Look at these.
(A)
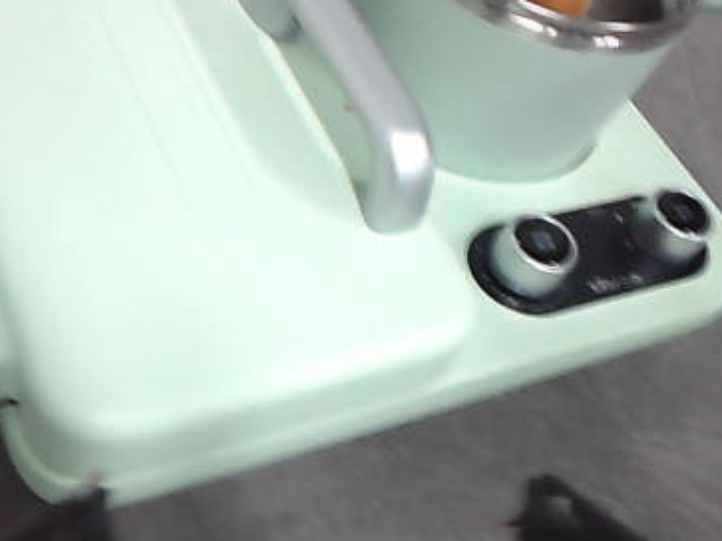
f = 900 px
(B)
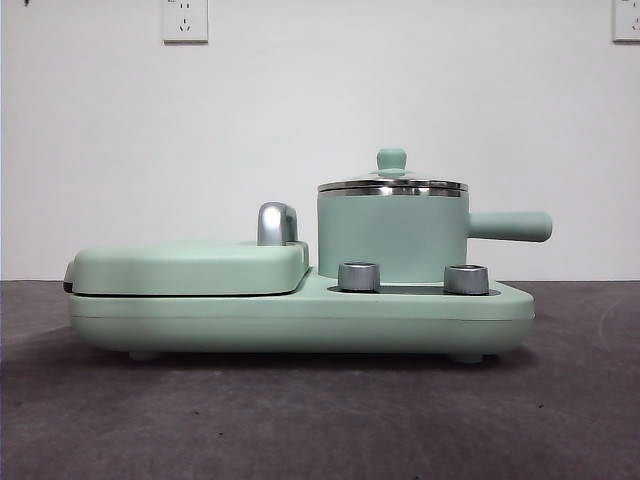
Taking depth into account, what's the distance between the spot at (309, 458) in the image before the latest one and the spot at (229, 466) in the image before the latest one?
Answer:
6.4 centimetres
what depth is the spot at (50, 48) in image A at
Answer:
34.5 centimetres
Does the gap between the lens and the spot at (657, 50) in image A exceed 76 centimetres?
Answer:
no
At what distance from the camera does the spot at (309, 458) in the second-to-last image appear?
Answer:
37.3 centimetres
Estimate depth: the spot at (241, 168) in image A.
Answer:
33.8 centimetres
